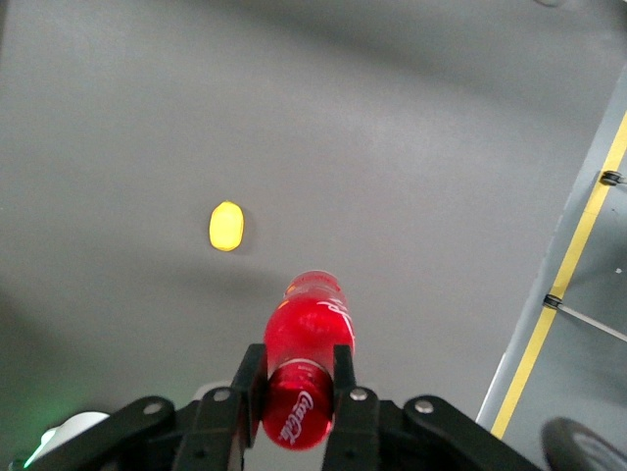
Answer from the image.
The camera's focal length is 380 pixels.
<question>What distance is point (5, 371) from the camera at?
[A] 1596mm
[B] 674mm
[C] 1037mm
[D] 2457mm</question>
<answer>[B]</answer>
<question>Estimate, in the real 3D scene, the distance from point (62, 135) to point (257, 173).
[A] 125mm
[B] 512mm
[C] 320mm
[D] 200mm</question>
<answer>[C]</answer>
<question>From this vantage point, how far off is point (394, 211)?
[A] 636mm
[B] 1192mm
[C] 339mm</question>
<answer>[A]</answer>
